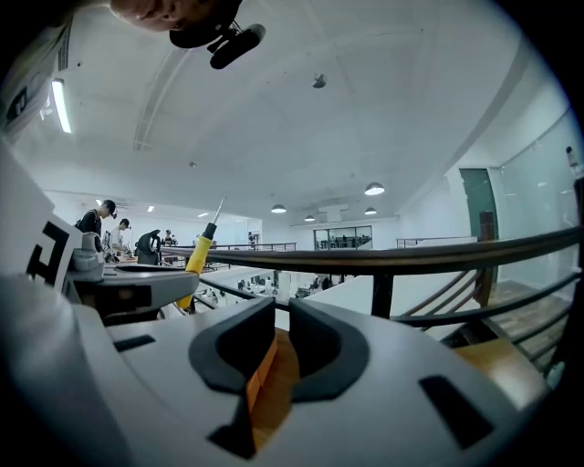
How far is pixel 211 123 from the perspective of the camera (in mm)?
1937

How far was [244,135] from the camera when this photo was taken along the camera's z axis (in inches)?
93.11

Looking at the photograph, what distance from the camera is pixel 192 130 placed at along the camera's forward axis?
1962 mm

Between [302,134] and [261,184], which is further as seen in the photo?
[261,184]

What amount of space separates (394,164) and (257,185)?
403.5 centimetres

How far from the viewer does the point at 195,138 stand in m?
2.148

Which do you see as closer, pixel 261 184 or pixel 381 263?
pixel 381 263

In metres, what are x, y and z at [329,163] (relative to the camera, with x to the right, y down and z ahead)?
(1.075, -1.761, 3.288)

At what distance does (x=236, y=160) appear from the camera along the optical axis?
300.6 centimetres

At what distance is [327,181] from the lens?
13.268 ft

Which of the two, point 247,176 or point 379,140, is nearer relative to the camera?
point 379,140

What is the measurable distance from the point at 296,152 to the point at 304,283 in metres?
5.237

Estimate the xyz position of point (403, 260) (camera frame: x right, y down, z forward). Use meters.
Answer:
(0.314, 0.079, 0.307)

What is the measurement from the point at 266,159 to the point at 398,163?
11.443 ft

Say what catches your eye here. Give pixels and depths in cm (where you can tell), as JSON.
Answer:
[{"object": "screwdriver", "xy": [198, 255], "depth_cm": 14.4}, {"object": "railing", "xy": [439, 255]}]

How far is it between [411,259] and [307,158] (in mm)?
3409

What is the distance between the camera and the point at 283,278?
5963mm

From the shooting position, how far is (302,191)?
467.3 cm
